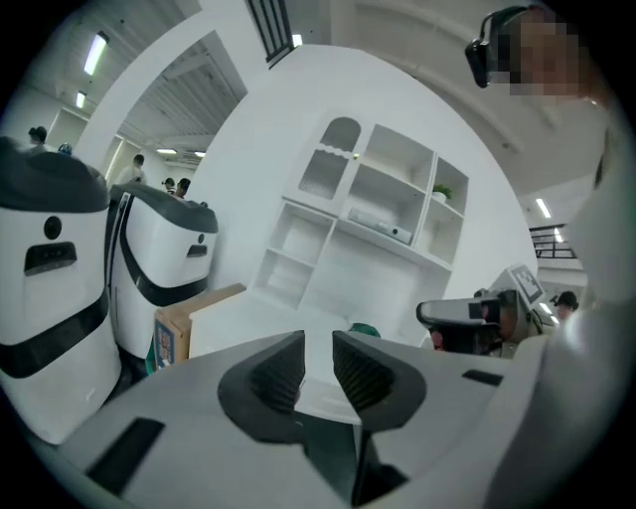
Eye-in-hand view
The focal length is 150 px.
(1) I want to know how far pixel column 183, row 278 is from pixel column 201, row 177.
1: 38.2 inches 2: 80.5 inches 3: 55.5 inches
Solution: 1
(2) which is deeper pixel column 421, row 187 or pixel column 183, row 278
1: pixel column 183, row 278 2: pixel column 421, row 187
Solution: 2
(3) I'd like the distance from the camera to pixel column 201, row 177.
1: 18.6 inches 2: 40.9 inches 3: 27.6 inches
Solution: 2
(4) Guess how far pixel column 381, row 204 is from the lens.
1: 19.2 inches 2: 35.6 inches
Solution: 2
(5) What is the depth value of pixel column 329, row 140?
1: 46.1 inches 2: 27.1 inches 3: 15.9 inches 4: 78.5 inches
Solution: 2
